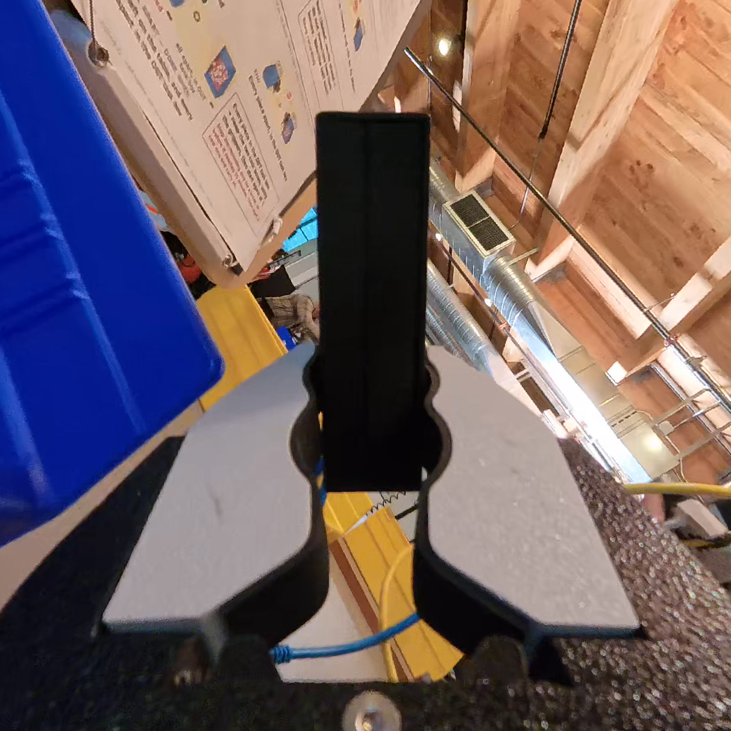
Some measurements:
Question: Which is the more faraway one, the spot at pixel (683, 328) or the spot at pixel (580, 489)?
Answer: The spot at pixel (683, 328) is further away.

Question: What's the depth of the spot at pixel (507, 597) in this frame?
Answer: Approximately 6.3 cm.

Question: How far apart are the spot at pixel (331, 340) and the spot at pixel (652, 451) in real space, point to point?
Answer: 420.2 cm

Question: Which lies at a shorter distance from the camera: the spot at pixel (331, 340) or the spot at pixel (495, 10)?
Answer: Looks like the spot at pixel (331, 340).

Question: Please report the distance between the lens and the spot at pixel (652, 451).
Answer: About 362.3 cm from the camera.

Question: Give me the range from the camera to the spot at pixel (158, 311).
Answer: Somewhere near 13.7 cm.

